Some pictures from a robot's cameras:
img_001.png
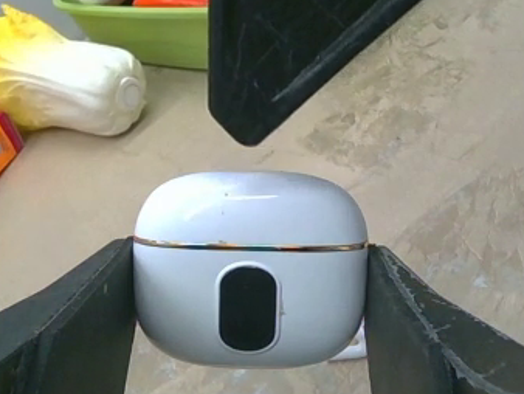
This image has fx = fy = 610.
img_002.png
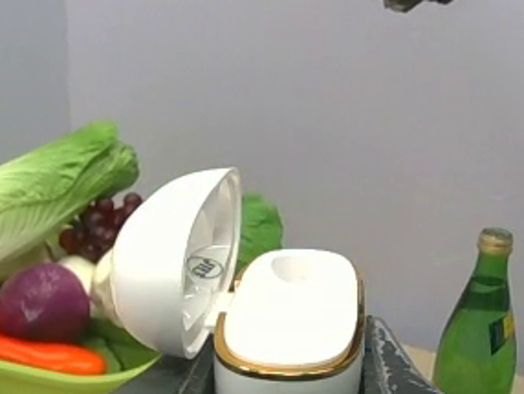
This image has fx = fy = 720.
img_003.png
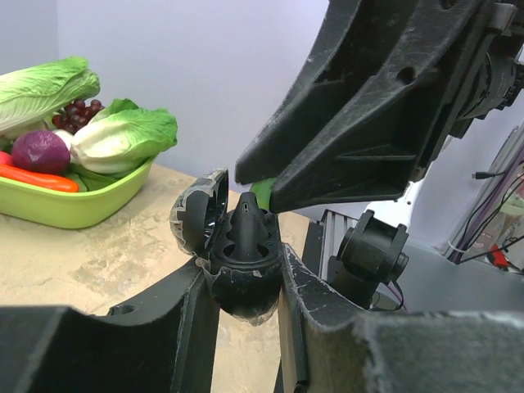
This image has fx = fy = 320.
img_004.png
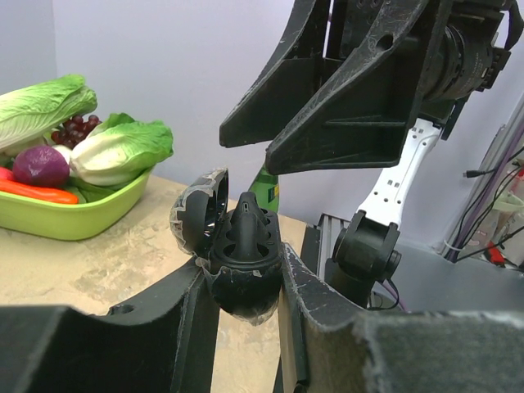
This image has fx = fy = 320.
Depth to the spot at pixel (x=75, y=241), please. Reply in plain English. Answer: From the lens, the spot at pixel (x=75, y=241) is about 0.506 m away.
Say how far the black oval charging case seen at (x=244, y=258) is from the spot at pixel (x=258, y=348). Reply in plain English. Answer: distance from the black oval charging case seen at (x=244, y=258) to the spot at pixel (x=258, y=348) is roughly 0.352 m
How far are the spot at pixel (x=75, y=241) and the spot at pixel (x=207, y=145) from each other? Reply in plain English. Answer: The direct distance between the spot at pixel (x=75, y=241) and the spot at pixel (x=207, y=145) works out to 0.369 m.
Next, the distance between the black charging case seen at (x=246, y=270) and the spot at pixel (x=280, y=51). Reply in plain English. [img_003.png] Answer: The 3D distance between the black charging case seen at (x=246, y=270) and the spot at pixel (x=280, y=51) comes to 0.647 m.
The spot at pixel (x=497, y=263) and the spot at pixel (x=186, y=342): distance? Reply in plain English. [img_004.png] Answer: Straight-line distance, the spot at pixel (x=497, y=263) to the spot at pixel (x=186, y=342): 0.894 m.
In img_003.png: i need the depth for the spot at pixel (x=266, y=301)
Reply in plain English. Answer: Seen from the camera, the spot at pixel (x=266, y=301) lies at a depth of 0.099 m.
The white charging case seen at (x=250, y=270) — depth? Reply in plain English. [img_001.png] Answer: The white charging case seen at (x=250, y=270) is at a depth of 0.129 m.
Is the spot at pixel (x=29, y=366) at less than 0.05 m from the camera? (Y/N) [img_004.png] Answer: Y
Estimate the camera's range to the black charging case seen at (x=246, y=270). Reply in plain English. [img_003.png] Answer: Along the camera's viewing axis, the black charging case seen at (x=246, y=270) is 0.095 m out.
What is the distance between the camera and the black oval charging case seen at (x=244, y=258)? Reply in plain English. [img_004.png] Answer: The black oval charging case seen at (x=244, y=258) appears at a camera distance of 0.101 m.
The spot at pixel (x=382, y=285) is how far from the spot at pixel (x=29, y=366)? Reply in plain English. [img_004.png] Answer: The straight-line distance between the spot at pixel (x=29, y=366) and the spot at pixel (x=382, y=285) is 0.615 m.
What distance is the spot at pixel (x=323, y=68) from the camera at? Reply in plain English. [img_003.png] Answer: The photo places the spot at pixel (x=323, y=68) at a depth of 0.157 m.
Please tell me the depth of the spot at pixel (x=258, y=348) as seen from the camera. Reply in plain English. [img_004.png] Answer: The distance between the lens and the spot at pixel (x=258, y=348) is 0.408 m.
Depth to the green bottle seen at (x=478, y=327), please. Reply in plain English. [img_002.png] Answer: The camera sees the green bottle seen at (x=478, y=327) at a depth of 0.570 m.
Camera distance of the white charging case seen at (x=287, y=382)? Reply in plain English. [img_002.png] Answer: The white charging case seen at (x=287, y=382) is at a depth of 0.099 m.
